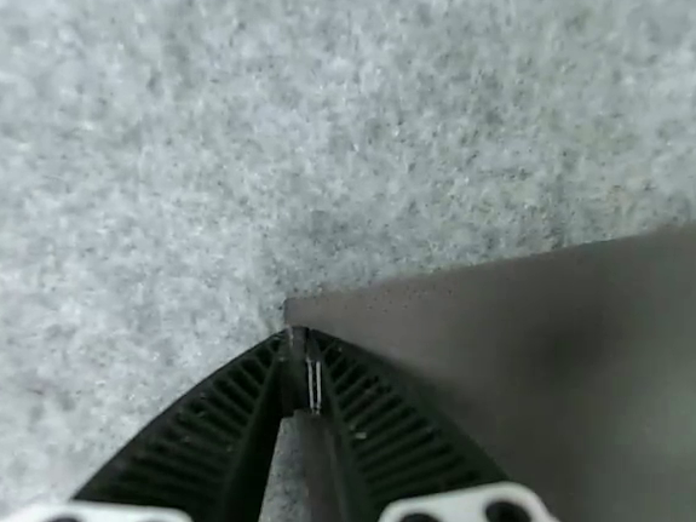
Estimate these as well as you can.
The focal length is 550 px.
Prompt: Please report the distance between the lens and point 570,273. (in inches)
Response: About 5.1in.

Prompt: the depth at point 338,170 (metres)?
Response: About 0.119m.

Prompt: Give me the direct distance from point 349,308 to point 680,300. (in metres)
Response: About 0.079m.

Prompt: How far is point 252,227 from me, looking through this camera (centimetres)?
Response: About 11.9cm.

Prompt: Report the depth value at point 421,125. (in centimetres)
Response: About 12.0cm.

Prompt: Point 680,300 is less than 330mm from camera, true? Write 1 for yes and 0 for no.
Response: 1

